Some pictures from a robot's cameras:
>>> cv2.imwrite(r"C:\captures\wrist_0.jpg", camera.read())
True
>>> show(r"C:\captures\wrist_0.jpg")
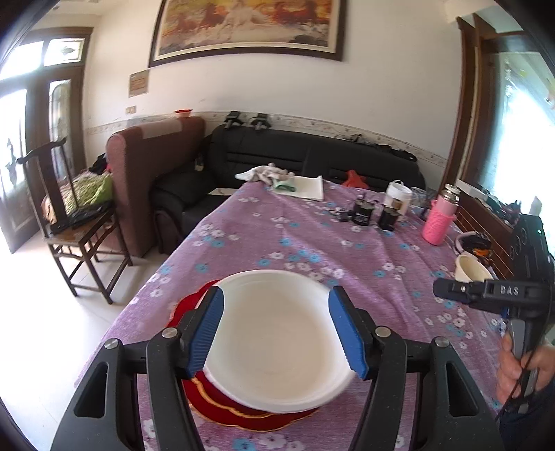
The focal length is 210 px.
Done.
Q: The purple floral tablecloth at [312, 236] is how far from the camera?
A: About 48.5cm
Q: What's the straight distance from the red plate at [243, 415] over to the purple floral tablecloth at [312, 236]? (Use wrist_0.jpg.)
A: About 39.4cm
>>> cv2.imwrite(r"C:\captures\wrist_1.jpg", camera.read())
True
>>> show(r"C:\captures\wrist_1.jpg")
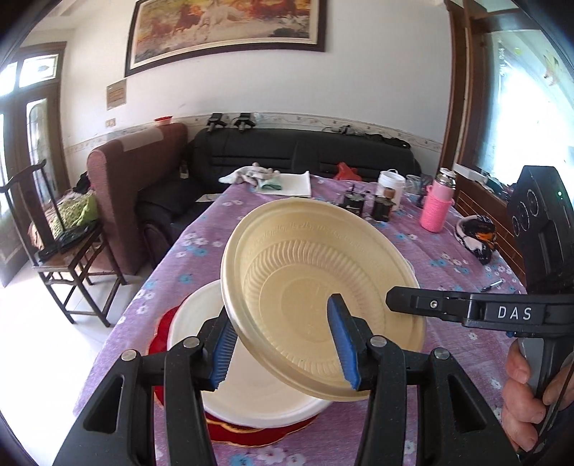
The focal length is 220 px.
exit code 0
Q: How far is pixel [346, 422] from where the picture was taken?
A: About 17.1cm
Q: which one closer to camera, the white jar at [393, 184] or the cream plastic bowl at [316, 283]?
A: The cream plastic bowl
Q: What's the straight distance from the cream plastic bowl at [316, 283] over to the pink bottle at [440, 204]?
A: About 54.0cm
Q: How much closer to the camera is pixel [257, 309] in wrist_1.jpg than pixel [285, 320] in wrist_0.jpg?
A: 7.3cm
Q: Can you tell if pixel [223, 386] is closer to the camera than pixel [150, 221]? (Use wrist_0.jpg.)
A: Yes
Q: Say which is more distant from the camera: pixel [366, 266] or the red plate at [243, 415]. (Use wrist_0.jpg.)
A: Pixel [366, 266]
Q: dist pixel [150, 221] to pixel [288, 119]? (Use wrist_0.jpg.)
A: About 138.6cm
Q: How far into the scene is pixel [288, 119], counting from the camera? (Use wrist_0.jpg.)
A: About 164.8cm
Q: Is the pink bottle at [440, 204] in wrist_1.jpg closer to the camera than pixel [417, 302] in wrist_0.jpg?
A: No
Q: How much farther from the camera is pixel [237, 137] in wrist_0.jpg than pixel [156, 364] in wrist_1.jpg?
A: 149.9cm
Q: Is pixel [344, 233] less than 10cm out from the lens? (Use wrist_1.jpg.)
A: No
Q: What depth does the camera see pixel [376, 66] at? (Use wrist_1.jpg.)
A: About 128.6cm
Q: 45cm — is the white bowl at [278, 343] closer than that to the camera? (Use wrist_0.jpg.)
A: Yes
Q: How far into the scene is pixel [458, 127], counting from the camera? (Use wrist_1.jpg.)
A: About 120.7cm
